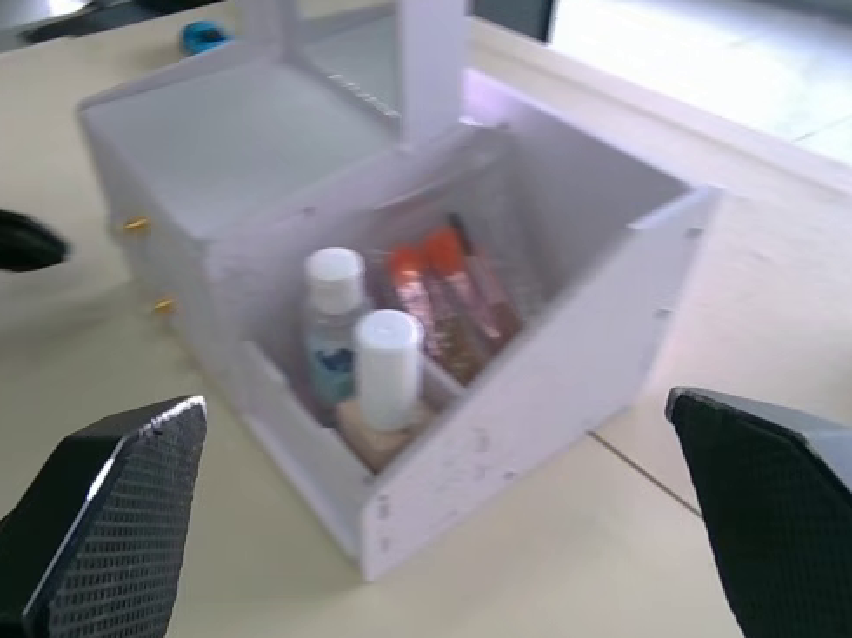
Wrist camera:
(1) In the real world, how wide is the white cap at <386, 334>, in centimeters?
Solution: 2.7
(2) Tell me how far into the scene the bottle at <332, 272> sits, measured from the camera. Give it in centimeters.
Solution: 30.9
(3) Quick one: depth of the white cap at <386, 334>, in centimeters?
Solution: 27.2
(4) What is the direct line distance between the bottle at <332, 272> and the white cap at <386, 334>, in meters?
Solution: 0.053
